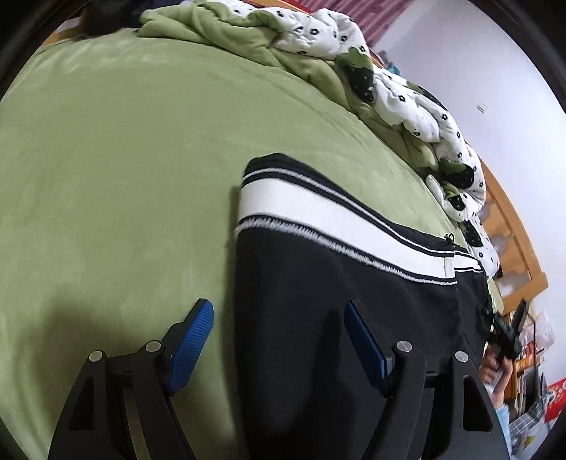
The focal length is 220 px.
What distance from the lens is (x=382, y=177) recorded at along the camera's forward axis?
1.205 feet

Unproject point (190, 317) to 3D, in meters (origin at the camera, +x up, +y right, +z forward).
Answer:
(-0.032, -0.039, 0.086)

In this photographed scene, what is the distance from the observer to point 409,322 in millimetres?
171

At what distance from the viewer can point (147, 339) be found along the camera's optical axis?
0.080 meters

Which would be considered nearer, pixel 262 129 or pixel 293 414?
pixel 293 414

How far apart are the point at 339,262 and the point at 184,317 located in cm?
10.5

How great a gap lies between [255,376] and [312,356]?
33 millimetres

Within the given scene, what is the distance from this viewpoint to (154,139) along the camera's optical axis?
0.140 metres

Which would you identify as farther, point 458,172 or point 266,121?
point 458,172

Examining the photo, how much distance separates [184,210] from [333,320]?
11.3cm

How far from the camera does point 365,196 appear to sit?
0.894 feet

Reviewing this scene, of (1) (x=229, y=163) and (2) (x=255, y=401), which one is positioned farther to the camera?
(1) (x=229, y=163)

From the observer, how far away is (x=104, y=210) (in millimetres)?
95

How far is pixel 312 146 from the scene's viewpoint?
267 millimetres

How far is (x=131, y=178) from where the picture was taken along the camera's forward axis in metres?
0.114

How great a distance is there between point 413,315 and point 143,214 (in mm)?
241

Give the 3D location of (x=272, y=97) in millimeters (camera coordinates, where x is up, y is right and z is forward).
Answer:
(252, -14, 309)
